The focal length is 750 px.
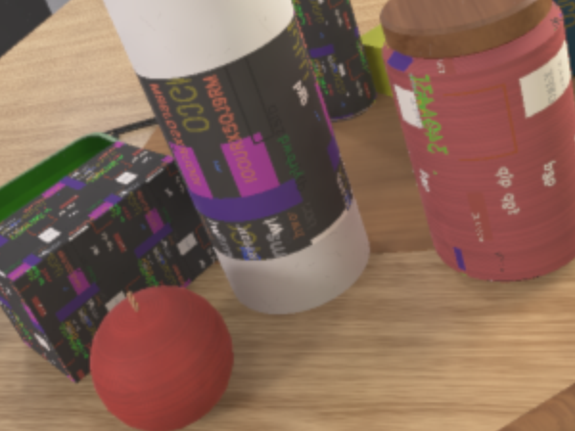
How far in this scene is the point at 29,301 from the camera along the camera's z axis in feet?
1.323

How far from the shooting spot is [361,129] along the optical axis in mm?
571

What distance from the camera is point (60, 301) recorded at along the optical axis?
1.366ft

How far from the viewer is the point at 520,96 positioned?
0.332 meters

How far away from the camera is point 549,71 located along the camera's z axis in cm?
33.3

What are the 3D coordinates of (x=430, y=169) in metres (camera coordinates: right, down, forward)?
(0.070, -0.023, 0.373)

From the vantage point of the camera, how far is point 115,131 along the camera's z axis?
2.308ft

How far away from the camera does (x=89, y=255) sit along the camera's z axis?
422 mm

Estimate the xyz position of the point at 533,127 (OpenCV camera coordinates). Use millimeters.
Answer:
(111, -40, 342)

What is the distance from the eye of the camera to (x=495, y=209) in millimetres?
367

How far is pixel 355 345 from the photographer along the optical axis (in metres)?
0.399
